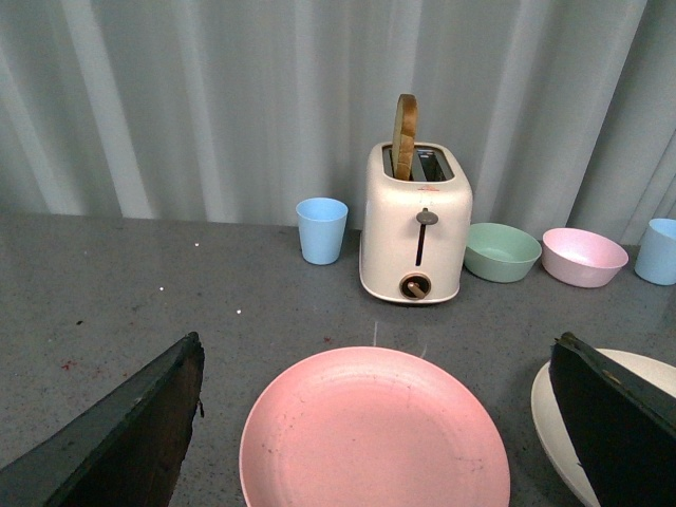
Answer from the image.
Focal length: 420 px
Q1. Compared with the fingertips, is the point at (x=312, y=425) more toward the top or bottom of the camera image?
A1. bottom

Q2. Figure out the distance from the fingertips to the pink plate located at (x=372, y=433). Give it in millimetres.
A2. 336

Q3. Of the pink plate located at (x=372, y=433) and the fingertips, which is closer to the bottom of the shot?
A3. the pink plate located at (x=372, y=433)

